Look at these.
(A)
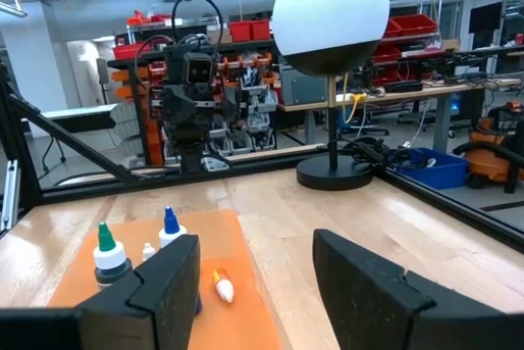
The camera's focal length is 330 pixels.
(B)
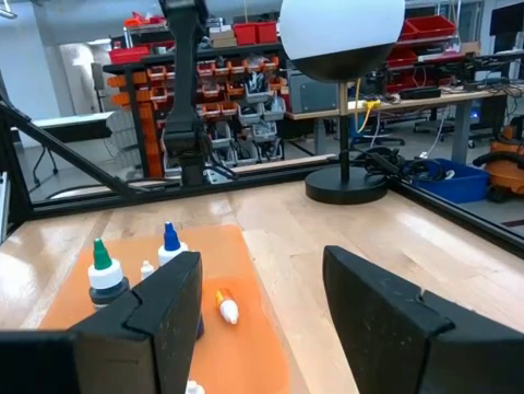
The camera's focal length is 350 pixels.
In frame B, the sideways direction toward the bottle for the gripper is left.
